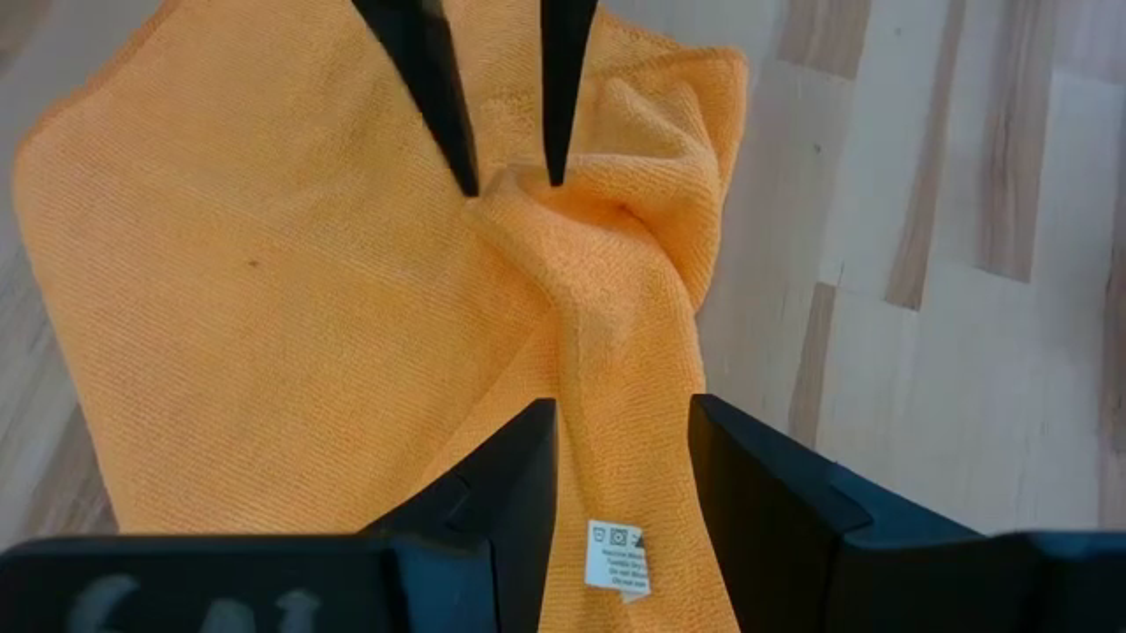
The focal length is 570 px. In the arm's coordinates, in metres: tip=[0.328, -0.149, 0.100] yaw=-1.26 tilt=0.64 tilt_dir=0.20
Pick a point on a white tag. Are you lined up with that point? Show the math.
White tag: at (613, 554)
Where the gripper would land if it went straight down: (576, 454)
Gap right in the image ≈ 0.012 m
Gap up in the image ≈ -0.033 m
Image right, in the arm's axes = (cos(yaw), sin(yaw)) = (cos(-1.26), sin(-1.26)) = (0.306, -0.952)
Image up, in the arm's axes = (-sin(yaw), cos(yaw)) = (0.952, 0.306)
Move = gap right * image right + gap up * image up = 0.012 * (0.306, -0.952) + (-0.033) * (0.952, 0.306) = (-0.028, -0.022) m
Target = tip + move = (0.328, -0.149) + (-0.028, -0.022) = (0.300, -0.171) m
Distance to move = sqrt((-0.028)^2 + (-0.022)^2) = 0.036 m
Lined up (within 0.02 m)? 0.036 >= 0.02, so no
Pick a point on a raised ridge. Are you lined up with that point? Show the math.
Raised ridge: at (526, 210)
Where the gripper would land if it went straight down: (576, 454)
Gap right in the image ≈ -0.019 m
Gap up in the image ≈ 0.073 m
Image right, in the arm's axes = (cos(yaw), sin(yaw)) = (cos(-1.26), sin(-1.26)) = (0.306, -0.952)
Image up, in the arm's axes = (-sin(yaw), cos(yaw)) = (0.952, 0.306)
Move = gap right * image right + gap up * image up = -0.019 * (0.306, -0.952) + 0.073 * (0.952, 0.306) = (0.064, 0.040) m
Target = tip + move = (0.328, -0.149) + (0.064, 0.040) = (0.392, -0.109) m
Distance to move = sqrt(0.064^2 + 0.040^2) = 0.075 m
Lined up (within 0.02 m)? 0.075 >= 0.02, so no
